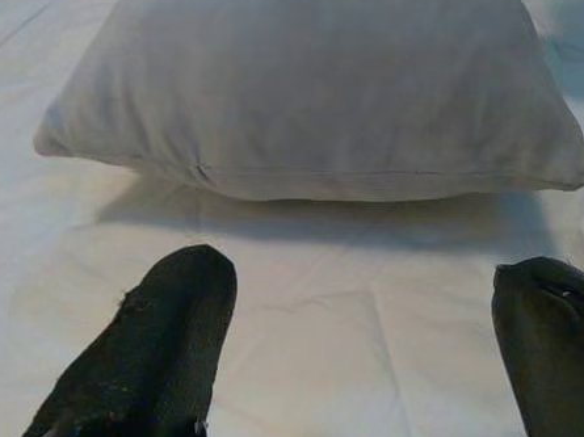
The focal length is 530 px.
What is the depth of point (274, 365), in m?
0.248
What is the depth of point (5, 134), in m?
0.406
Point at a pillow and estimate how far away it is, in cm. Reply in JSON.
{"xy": [324, 63], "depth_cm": 22.1}
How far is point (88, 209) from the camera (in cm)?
33.5
